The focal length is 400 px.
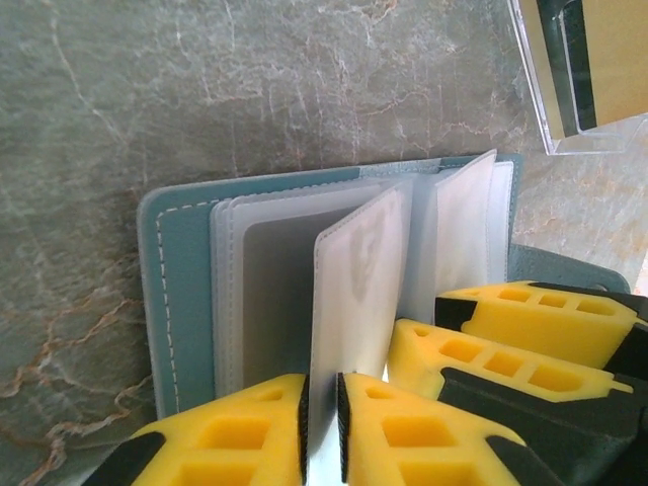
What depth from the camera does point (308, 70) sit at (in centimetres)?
9.2

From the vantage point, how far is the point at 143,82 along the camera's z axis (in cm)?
7.0

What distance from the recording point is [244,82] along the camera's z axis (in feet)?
0.271

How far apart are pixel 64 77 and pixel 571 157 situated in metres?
0.250

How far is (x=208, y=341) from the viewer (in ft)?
0.281

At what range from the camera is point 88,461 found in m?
0.081

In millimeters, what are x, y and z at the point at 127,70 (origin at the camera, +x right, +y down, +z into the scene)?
(-33, -30, 68)

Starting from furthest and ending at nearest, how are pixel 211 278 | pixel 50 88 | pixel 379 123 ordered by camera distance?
pixel 379 123, pixel 211 278, pixel 50 88

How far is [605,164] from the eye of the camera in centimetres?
28.1

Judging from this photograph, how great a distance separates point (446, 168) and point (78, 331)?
11.8 cm

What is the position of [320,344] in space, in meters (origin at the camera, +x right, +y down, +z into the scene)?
(0.000, 0.025, 0.098)

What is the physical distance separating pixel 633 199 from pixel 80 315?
0.460m

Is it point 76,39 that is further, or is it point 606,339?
point 606,339

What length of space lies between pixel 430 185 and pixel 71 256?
96 millimetres

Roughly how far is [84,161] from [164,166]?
0.045ft

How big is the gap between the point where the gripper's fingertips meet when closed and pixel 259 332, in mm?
21

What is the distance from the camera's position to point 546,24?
14.7cm

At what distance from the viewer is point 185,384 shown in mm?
86

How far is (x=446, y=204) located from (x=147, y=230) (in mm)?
95

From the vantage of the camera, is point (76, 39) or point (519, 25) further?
point (519, 25)

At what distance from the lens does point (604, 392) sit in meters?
0.087

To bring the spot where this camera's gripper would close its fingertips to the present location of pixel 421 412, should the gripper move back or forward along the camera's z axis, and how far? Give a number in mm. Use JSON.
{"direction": "back", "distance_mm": 23}

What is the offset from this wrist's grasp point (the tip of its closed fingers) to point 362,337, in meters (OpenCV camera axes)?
(0.011, -0.008, 0.021)

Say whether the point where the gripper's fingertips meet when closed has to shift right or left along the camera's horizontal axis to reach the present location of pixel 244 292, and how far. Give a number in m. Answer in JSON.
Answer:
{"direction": "left", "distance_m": 0.018}

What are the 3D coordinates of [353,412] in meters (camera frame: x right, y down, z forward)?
(0.006, 0.030, 0.071)

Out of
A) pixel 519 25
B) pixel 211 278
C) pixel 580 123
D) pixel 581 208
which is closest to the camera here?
pixel 211 278

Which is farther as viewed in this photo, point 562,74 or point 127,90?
point 562,74
